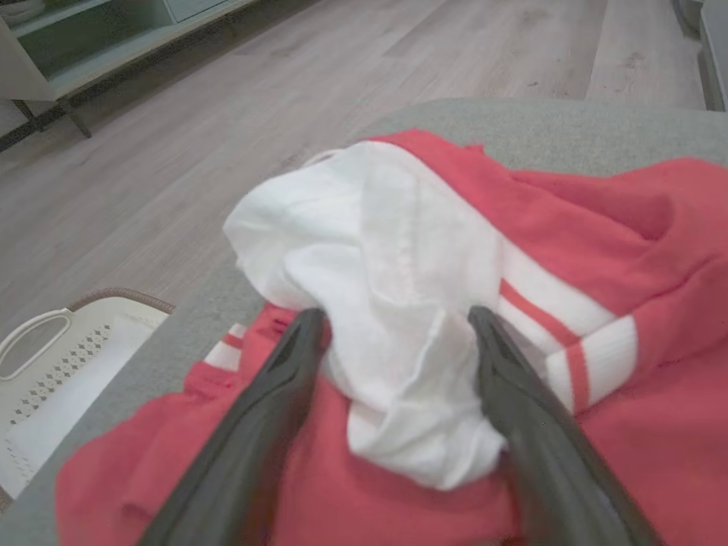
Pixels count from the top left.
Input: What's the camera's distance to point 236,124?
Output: The scene depth at point 236,124 is 1195 mm.
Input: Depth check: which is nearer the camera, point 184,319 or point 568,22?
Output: For point 184,319 versus point 568,22, closer to the camera is point 184,319.
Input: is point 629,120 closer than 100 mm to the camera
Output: nope
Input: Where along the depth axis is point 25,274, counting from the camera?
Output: Point 25,274 appears at a camera distance of 858 mm.
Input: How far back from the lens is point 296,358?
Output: The image puts point 296,358 at a depth of 86 mm.
